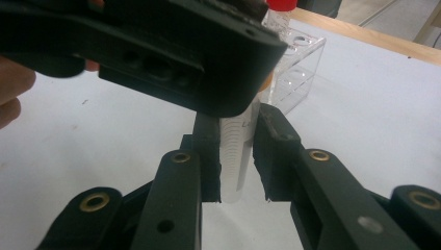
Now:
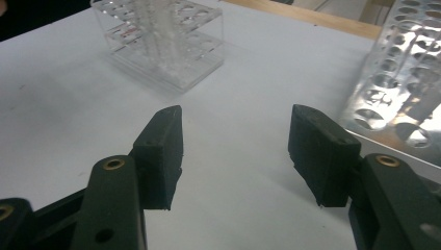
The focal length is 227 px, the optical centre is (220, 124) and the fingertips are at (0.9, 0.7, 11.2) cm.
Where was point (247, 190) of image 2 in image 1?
out of view
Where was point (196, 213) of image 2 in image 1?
out of view
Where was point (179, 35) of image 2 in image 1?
[282, 70]
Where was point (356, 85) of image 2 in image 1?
out of view
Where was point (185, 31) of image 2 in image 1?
[288, 65]
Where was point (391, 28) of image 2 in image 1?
out of view
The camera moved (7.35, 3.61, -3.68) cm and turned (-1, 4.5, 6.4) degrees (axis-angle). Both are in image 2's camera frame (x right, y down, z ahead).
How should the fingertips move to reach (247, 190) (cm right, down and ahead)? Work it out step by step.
Same point in image 1: out of view, so can't triangulate
Estimated depth ≈ 19.2 cm
Right of the camera = (x − centre x) × depth ÷ focal length = (247 − 220) × 19.2 ÷ 227 = 2.3 cm
Down from the camera = (y − centre y) × depth ÷ focal length = (190 − 124) × 19.2 ÷ 227 = 5.6 cm
From the fingertips = (right, down, depth) − fingertips = (2.3, 5.6, 19.2) − (0.9, 0.7, 11.2) = (1.4, 4.9, 8.0) cm
Between the fingers? no
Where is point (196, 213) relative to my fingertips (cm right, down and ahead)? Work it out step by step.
Same point in image 1: out of view, so can't triangulate
Estimated depth ≈ 18.1 cm
Right of the camera = (x − centre x) × depth ÷ focal length = (196 − 220) × 18.1 ÷ 227 = -1.9 cm
Down from the camera = (y − centre y) × depth ÷ focal length = (213 − 124) × 18.1 ÷ 227 = 7.1 cm
From the fingertips = (right, down, depth) − fingertips = (-1.9, 7.1, 18.1) − (0.9, 0.7, 11.2) = (-2.8, 6.4, 6.9) cm
Between the fingers? no
